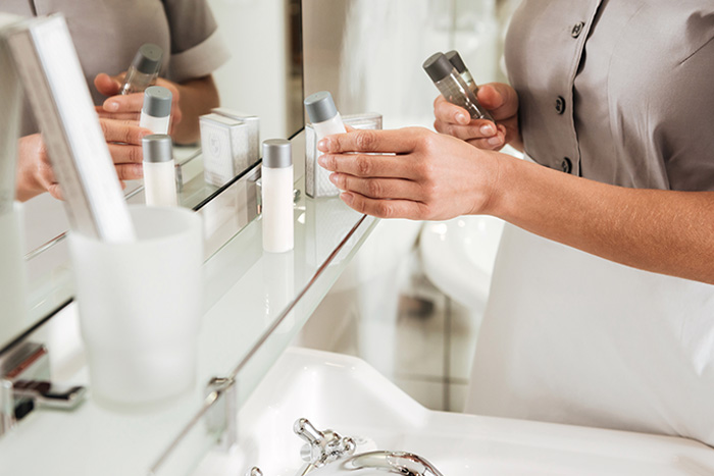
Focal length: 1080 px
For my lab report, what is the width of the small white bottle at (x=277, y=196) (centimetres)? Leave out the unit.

2.1

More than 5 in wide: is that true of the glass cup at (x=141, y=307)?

no

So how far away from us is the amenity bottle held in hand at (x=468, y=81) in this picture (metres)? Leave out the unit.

0.917

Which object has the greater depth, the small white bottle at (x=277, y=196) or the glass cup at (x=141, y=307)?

small white bottle

